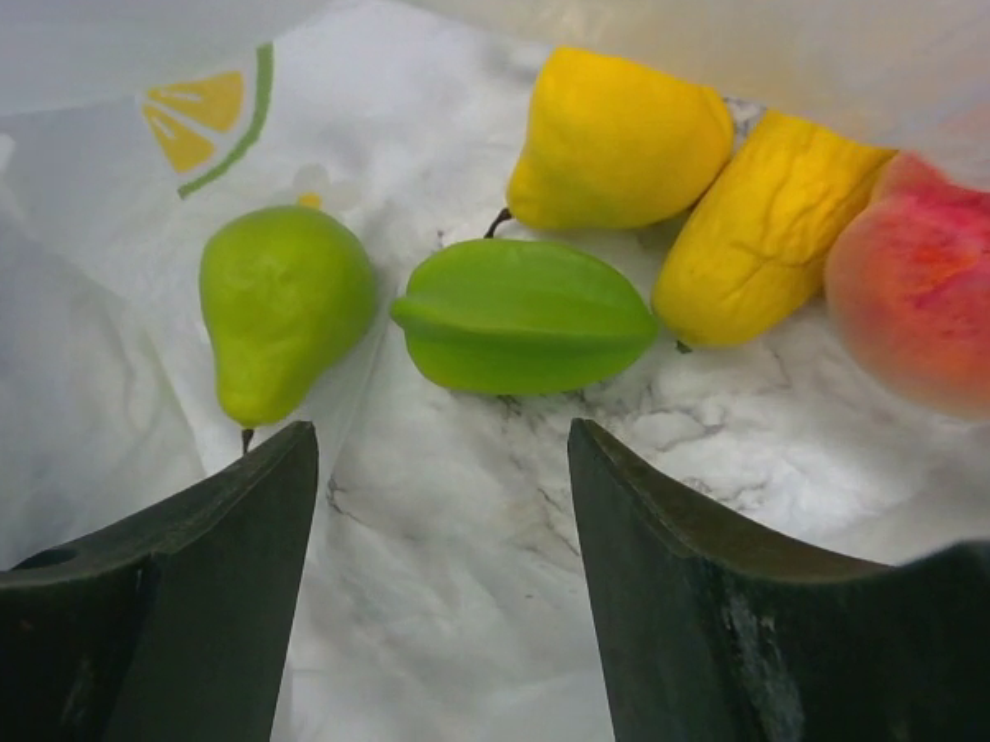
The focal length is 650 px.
If you subtract the horizontal image position of the peach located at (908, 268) from that of the bumpy yellow fruit located at (747, 257), measured from the left edge, is the result positive?
Answer: no
If a push sent the peach sliding toward the bumpy yellow fruit located at (747, 257), which direction would it head from the camera's viewpoint, right or left?
Answer: left
